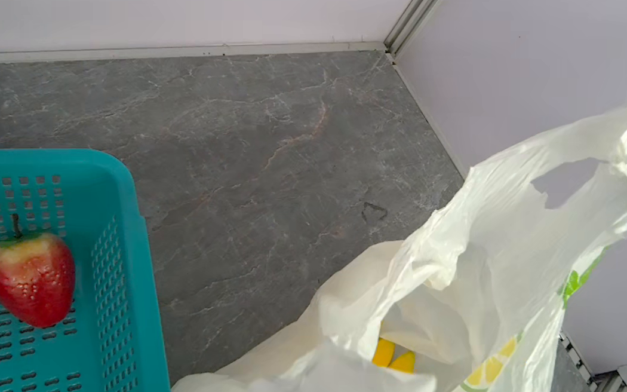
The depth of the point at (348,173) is 0.616 m.
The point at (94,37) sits 0.538 m from the camera.
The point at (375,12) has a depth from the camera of 0.773 m.
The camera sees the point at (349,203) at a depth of 0.590 m.
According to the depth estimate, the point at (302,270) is 0.508 m from the camera.
